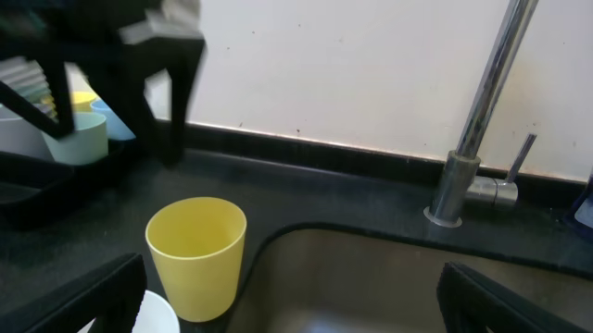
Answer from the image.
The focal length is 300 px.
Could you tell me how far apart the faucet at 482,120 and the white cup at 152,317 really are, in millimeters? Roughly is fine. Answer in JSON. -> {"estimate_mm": 365}
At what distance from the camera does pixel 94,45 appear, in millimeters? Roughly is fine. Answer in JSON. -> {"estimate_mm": 132}
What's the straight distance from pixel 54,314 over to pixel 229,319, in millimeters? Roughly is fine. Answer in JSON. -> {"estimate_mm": 206}
